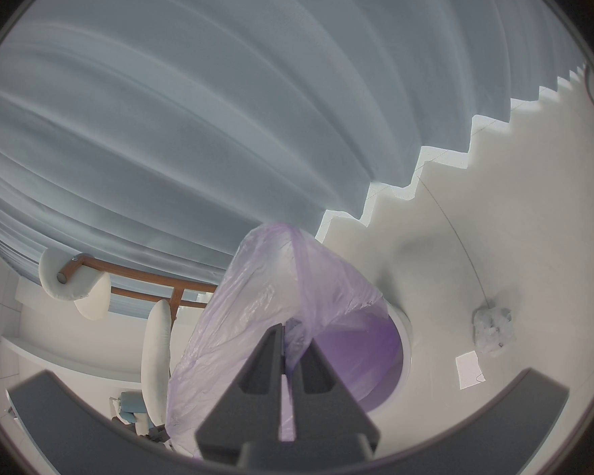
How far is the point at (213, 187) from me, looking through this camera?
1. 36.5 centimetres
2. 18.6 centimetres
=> 1
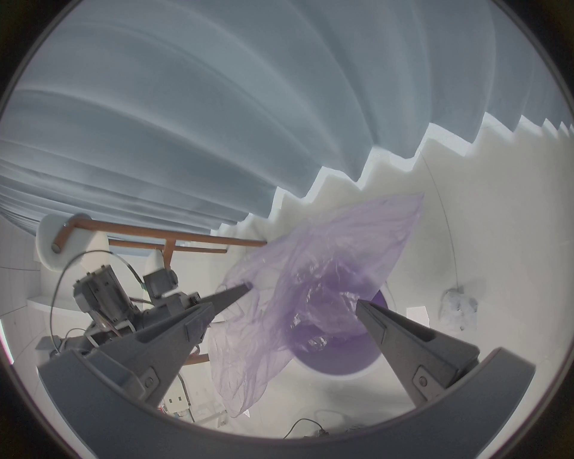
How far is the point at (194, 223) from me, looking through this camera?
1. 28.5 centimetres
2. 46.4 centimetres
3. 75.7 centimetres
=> 3
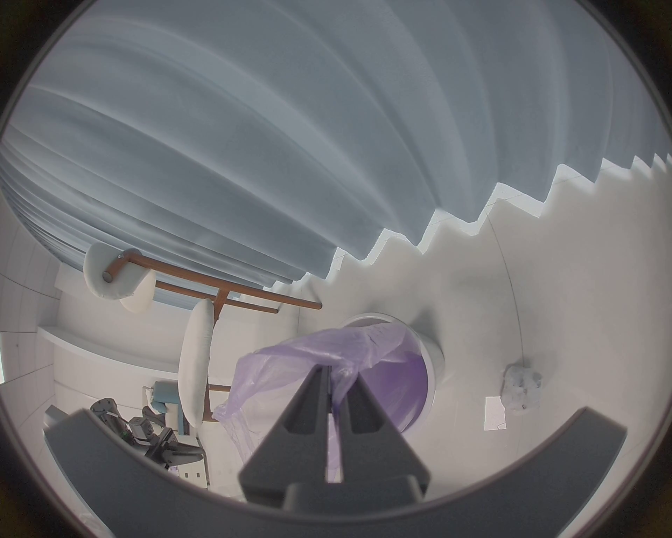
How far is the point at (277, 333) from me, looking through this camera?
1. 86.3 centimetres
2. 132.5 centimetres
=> 1
